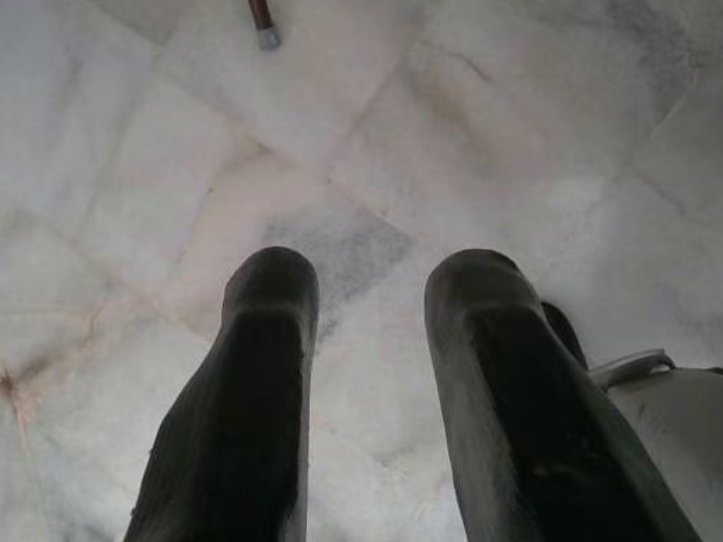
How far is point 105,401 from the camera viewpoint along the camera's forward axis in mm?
706

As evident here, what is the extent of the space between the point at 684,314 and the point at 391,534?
398mm

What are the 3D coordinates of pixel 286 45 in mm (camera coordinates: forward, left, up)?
(659, 89, 265)

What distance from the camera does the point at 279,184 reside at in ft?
2.182

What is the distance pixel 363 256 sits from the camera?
25.77 inches

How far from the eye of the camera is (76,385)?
713 millimetres

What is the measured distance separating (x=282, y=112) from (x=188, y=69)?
133mm

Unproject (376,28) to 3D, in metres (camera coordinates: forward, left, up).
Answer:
(0.645, -0.016, 0.277)

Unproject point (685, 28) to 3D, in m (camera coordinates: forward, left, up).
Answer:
(0.604, -0.339, 0.254)

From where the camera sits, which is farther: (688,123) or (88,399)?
(88,399)

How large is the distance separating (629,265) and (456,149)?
0.725 feet

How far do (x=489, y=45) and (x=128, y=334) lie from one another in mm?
547

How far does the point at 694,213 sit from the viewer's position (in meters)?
0.606

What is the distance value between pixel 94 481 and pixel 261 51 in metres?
0.574

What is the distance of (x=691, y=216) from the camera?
0.607 m

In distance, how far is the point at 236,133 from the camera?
67.1cm

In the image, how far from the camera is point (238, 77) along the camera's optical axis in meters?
0.668

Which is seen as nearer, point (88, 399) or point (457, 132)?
point (457, 132)

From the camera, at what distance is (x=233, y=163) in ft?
2.206

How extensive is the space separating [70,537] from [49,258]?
35.9 centimetres
